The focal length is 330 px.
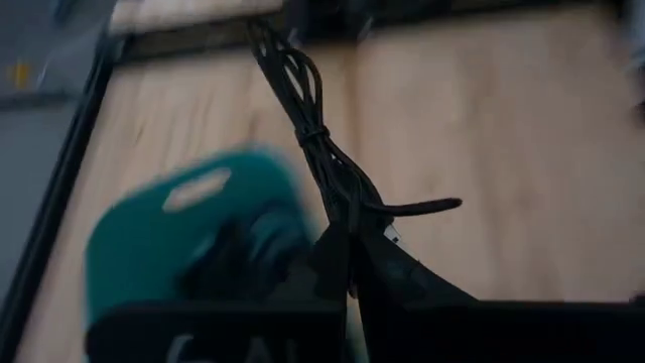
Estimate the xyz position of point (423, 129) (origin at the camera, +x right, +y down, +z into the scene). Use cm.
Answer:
(12.1, -6.8, 39.9)

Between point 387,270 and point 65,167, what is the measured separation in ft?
1.777

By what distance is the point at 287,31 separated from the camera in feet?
1.615

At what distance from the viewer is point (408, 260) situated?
0.254ft

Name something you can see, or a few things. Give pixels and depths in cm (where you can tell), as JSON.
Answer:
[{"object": "thin black USB-C cable", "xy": [313, 132]}, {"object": "bin", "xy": [192, 216], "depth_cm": 33.7}]

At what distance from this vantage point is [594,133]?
364 mm

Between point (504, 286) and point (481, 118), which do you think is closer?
point (504, 286)

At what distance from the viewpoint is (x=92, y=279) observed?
265 millimetres

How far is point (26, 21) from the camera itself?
2167mm

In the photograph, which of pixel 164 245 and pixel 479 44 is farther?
pixel 479 44

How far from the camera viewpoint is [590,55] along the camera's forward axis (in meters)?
0.406

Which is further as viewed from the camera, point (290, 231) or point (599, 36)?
point (599, 36)

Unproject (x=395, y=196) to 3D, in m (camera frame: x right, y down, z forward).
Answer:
(0.080, 0.013, 0.370)

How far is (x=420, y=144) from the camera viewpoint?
391 mm

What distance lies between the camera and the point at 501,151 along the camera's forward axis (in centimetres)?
37.2

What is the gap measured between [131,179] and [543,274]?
0.502 metres

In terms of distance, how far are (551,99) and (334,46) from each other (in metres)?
0.292

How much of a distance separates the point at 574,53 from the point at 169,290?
0.561 meters
